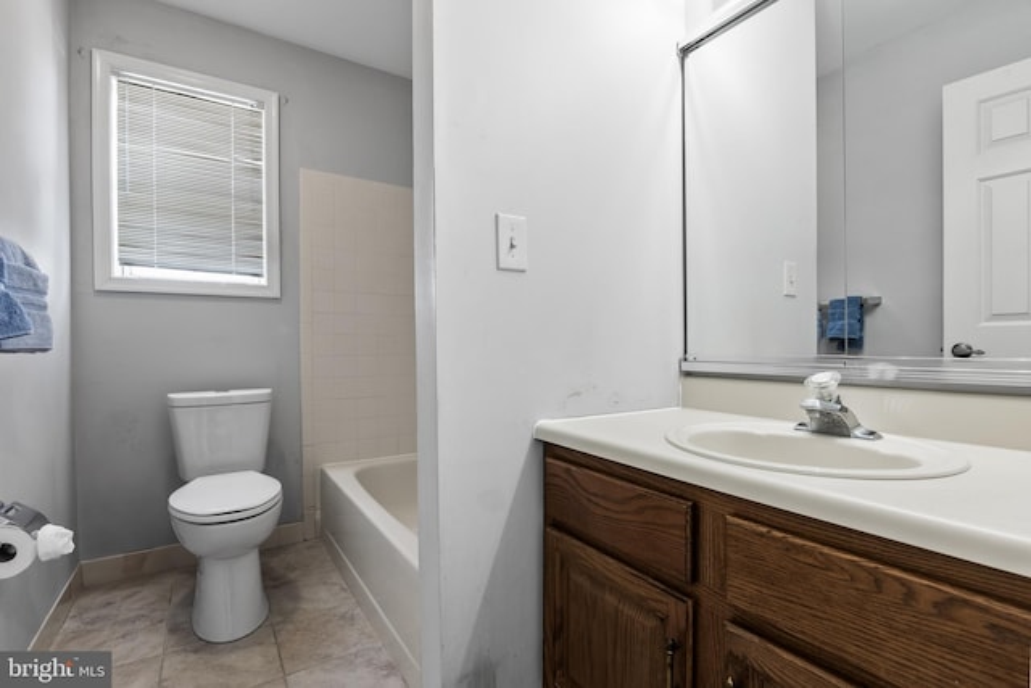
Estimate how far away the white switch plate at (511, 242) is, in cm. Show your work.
Edges: (511, 214), (512, 271)
Actual span ≈ 12.7 cm
Apparent span = √((512 - 511)² + (271 - 214)²) = 57 px
Focal length ≈ 480 px
Distance = focal length · actual span / apparent span = 480 · 12.7 / 57 = 106.9 cm
